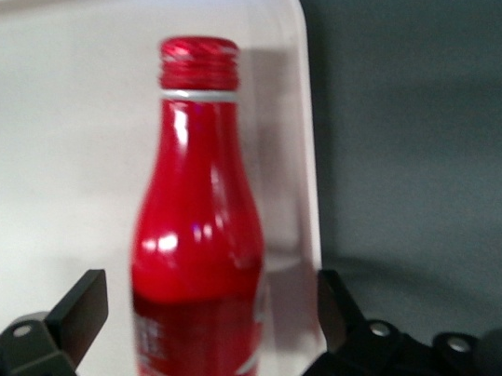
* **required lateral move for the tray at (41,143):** left
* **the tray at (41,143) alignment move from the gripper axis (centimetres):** left 9 and up 5
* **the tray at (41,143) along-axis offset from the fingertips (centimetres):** 4
